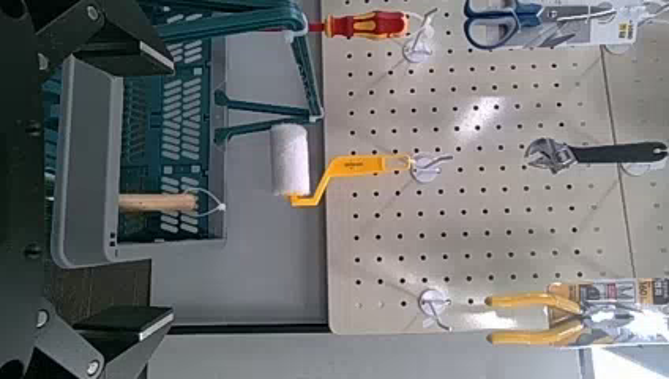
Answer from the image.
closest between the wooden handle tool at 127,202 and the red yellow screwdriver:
the wooden handle tool
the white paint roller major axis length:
8.0 centimetres
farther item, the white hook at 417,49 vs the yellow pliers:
the white hook
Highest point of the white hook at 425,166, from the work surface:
3.5 centimetres
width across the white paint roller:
4.0 centimetres
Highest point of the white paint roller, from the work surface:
13.1 centimetres
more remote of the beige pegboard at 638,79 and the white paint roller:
the beige pegboard
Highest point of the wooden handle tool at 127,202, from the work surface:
18.0 centimetres
